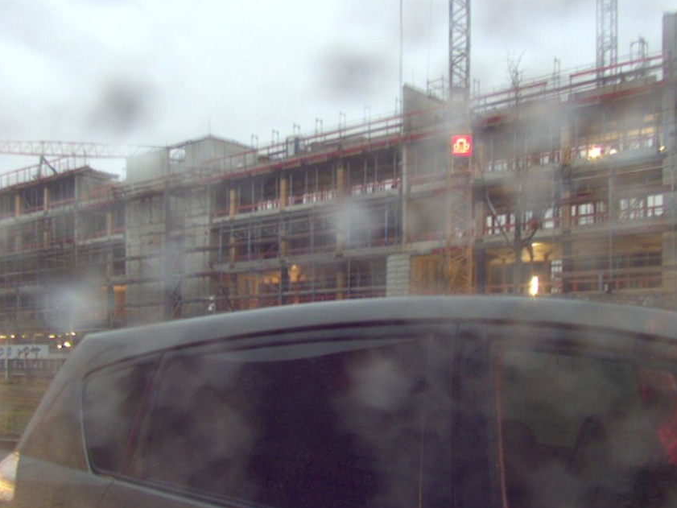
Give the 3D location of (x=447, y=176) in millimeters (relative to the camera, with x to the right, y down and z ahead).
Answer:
(6274, -4304, 48478)

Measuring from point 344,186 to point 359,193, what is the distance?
153 cm

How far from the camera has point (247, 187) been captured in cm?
6518

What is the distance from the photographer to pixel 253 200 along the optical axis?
2763 inches

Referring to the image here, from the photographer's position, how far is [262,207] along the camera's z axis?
62511 millimetres

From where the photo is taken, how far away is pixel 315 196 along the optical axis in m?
59.4

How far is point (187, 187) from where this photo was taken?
216 ft

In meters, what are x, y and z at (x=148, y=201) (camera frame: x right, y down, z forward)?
(-16.80, -4.47, 70.51)

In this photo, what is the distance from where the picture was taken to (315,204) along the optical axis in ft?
194

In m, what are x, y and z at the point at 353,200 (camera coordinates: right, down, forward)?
(0.96, -3.52, 56.89)

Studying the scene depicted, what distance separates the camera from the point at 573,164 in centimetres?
1068

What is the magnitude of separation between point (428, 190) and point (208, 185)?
20.4 metres

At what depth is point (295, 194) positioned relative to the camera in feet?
203

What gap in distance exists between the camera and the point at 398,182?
5510 cm

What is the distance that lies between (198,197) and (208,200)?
4.10ft

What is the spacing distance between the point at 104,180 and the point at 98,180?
648 mm
